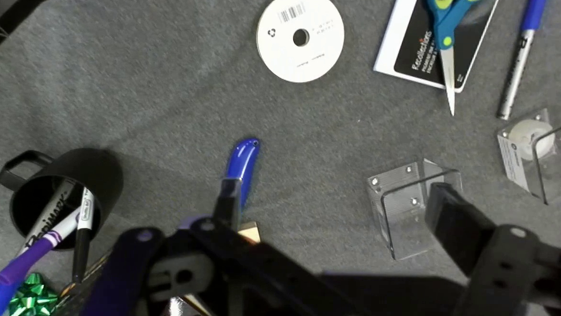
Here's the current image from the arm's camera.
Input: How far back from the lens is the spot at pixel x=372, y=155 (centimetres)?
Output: 48.8 cm or so.
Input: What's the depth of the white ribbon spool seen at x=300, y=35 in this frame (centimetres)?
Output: It's roughly 40.8 cm from the lens.
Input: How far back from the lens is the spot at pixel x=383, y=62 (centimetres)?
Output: 43.2 cm from the camera.
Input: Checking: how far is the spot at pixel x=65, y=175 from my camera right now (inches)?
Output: About 12.8 in from the camera.
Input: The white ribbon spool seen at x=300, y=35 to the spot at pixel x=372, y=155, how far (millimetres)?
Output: About 190 mm apart.
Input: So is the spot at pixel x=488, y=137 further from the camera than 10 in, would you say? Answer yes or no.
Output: yes
